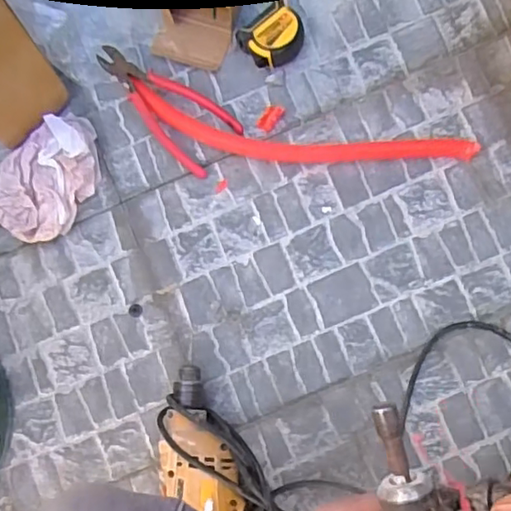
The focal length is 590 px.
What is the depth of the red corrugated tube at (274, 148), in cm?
69.0
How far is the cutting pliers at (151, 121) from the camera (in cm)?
70.0
